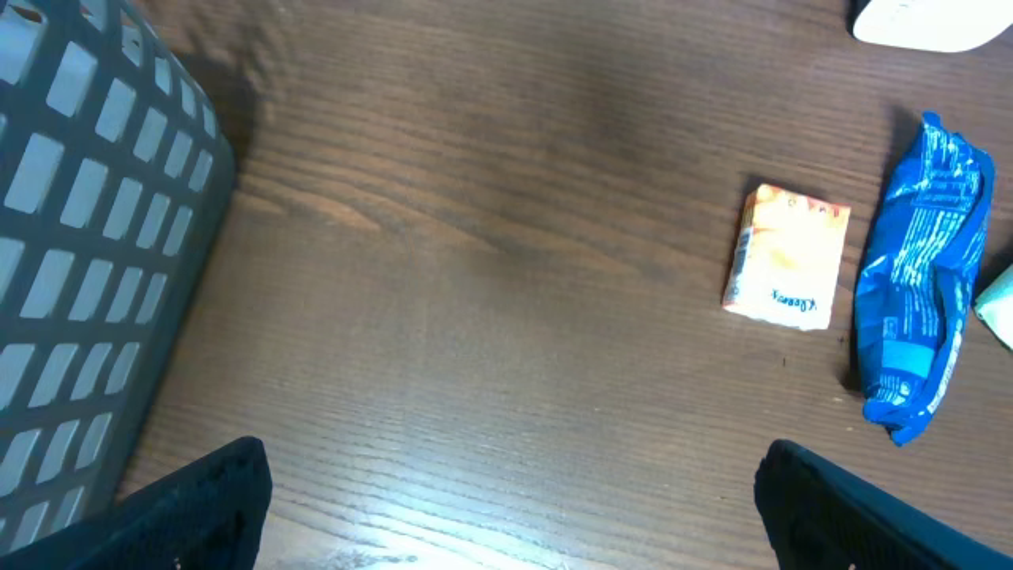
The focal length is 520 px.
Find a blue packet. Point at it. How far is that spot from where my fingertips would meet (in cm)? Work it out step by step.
Where the fingertips would meet: pixel (506, 468), depth ≈ 9.5 cm
Blue packet: pixel (926, 244), depth ≈ 30.0 cm
Ahead = object depth − fingertip depth = 30.0 − 9.5 = 20.5 cm
Right of the fingertips ≈ 24.6 cm
Down from the fingertips ≈ -5.9 cm
Total distance = √(ahead² + right² + down²) = √(20.5² + 24.6² + (-5.9)²) = 32.6 cm
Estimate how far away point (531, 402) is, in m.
0.309
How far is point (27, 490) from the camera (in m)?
0.217
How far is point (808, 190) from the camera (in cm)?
32.7
